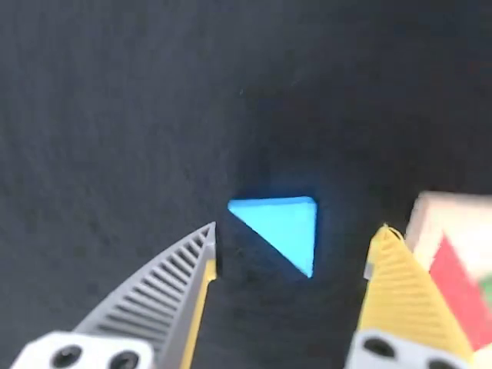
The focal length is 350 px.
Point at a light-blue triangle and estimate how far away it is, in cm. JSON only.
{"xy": [280, 230], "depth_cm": 13.3}
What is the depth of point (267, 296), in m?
0.153
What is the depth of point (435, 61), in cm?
11.7
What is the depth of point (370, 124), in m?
0.125
